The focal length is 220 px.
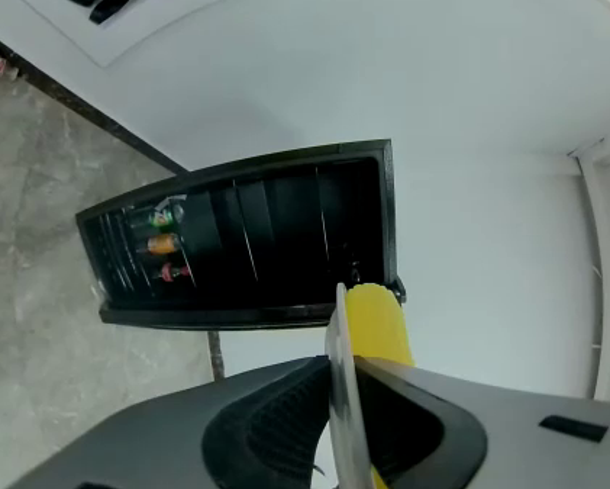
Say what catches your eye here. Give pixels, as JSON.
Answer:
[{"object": "corn", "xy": [380, 322]}]

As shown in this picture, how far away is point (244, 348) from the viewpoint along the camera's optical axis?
1248 mm

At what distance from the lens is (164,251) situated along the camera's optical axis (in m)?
0.722

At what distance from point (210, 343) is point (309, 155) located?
51.17 inches

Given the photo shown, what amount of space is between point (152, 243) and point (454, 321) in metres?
1.509

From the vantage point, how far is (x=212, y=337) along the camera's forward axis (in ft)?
4.210

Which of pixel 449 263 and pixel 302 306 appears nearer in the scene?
pixel 302 306

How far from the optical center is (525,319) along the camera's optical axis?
0.935 m

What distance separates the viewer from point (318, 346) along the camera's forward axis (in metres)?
1.160

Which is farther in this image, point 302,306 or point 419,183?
point 419,183

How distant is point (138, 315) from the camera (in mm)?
647

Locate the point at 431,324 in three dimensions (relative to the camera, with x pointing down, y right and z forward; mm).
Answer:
(462, 711, 1077)

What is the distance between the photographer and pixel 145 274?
0.717 metres

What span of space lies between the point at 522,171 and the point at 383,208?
1.459 m

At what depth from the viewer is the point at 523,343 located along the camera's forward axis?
0.918m

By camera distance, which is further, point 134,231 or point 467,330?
point 467,330

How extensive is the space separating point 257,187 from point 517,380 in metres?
1.888

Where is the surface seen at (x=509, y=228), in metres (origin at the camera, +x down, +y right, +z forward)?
(-0.108, 1.276, 1.026)
